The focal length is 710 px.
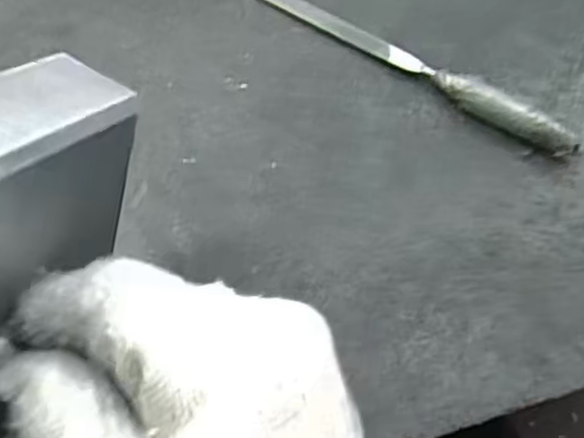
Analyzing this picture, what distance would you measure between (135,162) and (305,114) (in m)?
0.086

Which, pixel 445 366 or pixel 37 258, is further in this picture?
pixel 445 366

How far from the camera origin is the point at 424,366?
31.3cm

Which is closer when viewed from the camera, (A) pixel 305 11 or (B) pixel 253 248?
(B) pixel 253 248

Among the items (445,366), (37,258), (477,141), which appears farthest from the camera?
(477,141)

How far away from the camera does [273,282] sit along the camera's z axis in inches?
12.71

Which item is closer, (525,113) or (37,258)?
(37,258)

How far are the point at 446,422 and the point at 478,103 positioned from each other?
0.150 meters

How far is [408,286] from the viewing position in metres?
0.325

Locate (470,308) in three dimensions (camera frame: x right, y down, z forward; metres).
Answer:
(0.082, 0.041, 0.324)

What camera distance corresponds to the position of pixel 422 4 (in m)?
0.365

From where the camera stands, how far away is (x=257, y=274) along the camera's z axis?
1.062 ft

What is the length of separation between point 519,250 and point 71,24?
0.248m

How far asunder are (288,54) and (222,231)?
3.84 inches

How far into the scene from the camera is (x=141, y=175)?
338 mm

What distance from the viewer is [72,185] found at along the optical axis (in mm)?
224

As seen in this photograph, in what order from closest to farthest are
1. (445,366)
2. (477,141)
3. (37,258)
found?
(37,258), (445,366), (477,141)

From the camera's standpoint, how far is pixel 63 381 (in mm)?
196

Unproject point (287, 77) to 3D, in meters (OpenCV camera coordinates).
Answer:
(-0.002, -0.071, 0.355)

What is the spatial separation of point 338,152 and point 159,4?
12.1 cm

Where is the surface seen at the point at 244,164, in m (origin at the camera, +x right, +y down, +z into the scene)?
(-0.023, -0.026, 0.343)

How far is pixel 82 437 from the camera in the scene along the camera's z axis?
0.188 meters

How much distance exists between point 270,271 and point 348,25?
133 millimetres
